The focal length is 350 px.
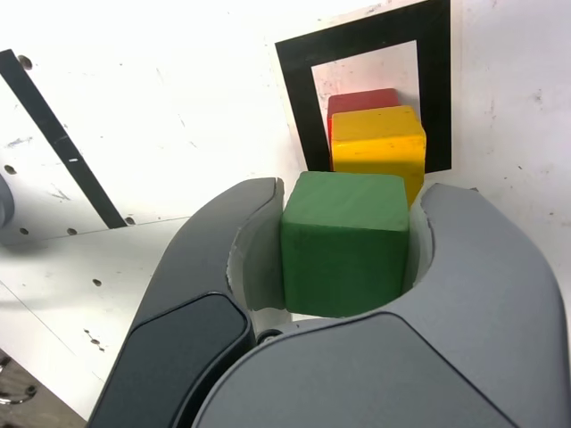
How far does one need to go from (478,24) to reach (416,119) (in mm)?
81

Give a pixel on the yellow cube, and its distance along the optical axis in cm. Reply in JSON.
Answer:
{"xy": [377, 144], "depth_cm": 14.9}

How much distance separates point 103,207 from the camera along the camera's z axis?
29.9cm

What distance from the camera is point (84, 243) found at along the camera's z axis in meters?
0.329

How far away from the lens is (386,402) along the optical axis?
0.049 meters

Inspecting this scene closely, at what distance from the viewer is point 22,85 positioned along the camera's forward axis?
0.242m

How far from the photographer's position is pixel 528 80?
20.1cm

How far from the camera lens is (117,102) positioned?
241 millimetres

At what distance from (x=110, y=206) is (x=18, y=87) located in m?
0.106

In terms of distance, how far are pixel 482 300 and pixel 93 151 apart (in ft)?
0.923

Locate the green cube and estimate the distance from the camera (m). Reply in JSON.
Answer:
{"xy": [345, 240], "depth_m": 0.107}

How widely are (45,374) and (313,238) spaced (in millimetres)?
576

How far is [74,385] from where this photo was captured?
0.511 meters

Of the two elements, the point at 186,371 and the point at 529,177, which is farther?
the point at 529,177

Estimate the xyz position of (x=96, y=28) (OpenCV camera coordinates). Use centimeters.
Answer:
(-11.6, -11.5, 21.4)

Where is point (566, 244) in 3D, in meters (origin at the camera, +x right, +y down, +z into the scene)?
(0.216, 0.023, 0.262)

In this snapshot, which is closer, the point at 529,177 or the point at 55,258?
the point at 529,177

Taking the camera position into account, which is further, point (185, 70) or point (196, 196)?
point (196, 196)

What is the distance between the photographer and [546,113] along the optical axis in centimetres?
21.1

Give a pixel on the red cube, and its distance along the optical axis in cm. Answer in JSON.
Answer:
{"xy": [362, 100], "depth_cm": 20.5}
